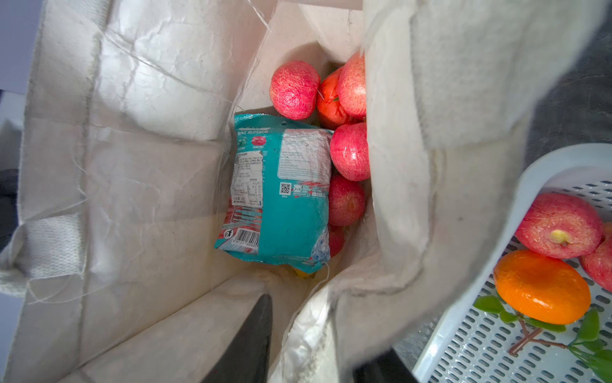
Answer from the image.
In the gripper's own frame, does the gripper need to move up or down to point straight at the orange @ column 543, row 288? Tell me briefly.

It's down.

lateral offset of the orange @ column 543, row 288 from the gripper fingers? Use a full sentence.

Measured left/right from the fingertips, the orange @ column 543, row 288 sits 21.1 centimeters to the right.

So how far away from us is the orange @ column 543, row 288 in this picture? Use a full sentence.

In camera coordinates, the orange @ column 543, row 288 has a depth of 19.1 centimeters.

